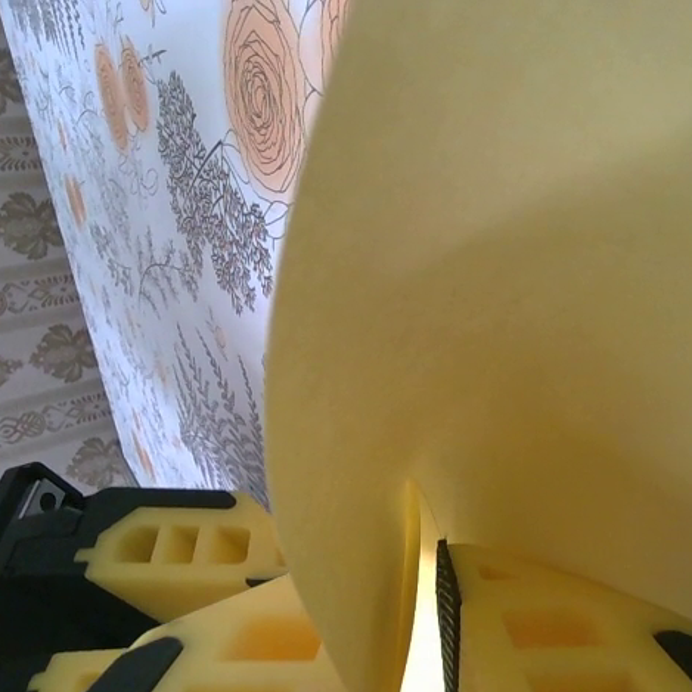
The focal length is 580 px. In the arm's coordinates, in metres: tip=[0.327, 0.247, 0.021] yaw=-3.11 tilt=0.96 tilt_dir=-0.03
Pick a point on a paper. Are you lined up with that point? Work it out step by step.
Paper: at (598, 219)
Spot straight below the gripper: (425, 565)
Error right in the image ≈ 0.022 m
Error up in the image ≈ 0.058 m
Image right, in the arm's axes = (cos(yaw), sin(yaw)) = (cos(-3.11), sin(-3.11)) = (-1.000, -0.032)
Image up, in the arm's axes = (-sin(yaw), cos(yaw)) = (0.032, -1.000)
Move = error right · image right + error up · image up = 0.022 · (-1.000, -0.032) + 0.058 · (0.032, -1.000) = (-0.020, -0.059) m
Target = tip + move = (0.327, 0.247) + (-0.020, -0.059) = (0.307, 0.188) m
Length of the move = √((-0.020)² + (-0.059)²) = 0.062 m
Lined up (within 0.02 m)? 0.062 ≥ 0.02, so no
